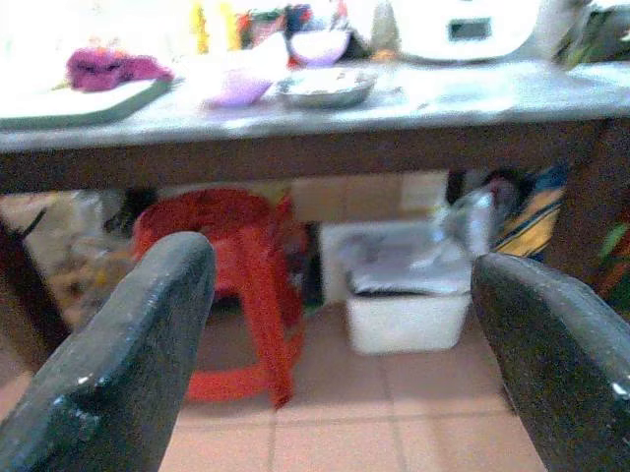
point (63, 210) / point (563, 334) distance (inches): 51.4
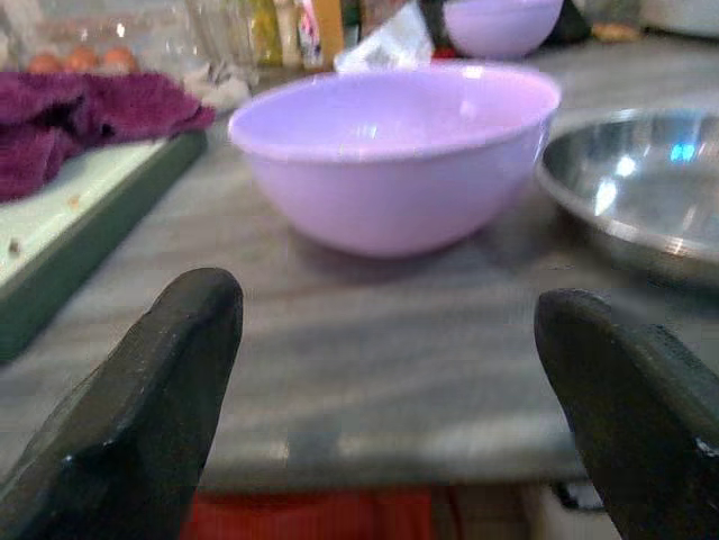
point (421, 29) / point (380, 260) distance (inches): 18.1
